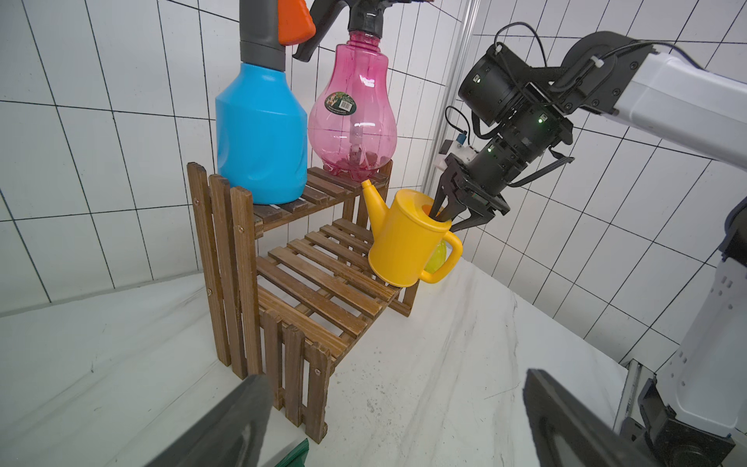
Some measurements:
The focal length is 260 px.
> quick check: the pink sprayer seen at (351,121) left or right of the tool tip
Left.
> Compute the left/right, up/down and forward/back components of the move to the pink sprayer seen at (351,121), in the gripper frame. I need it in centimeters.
Left by 4.7 centimeters, then up by 5.5 centimeters, then forward by 32.2 centimeters.
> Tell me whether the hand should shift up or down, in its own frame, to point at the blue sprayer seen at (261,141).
Up.
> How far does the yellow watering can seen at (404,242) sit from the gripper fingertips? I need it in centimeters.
26.2 centimeters.
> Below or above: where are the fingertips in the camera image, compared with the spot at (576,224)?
Below.
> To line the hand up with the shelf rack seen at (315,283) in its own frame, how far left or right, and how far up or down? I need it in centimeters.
Left by 10.1 centimeters, then down by 14.0 centimeters.
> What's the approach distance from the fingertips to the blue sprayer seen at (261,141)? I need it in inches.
8.3 inches.
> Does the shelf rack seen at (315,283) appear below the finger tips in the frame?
No.
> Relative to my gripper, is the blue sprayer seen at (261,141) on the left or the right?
Left.
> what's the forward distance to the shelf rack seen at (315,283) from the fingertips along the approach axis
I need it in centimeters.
24.2 centimeters.
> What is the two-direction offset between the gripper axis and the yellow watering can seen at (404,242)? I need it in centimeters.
Right by 2.5 centimeters, then down by 8.1 centimeters.
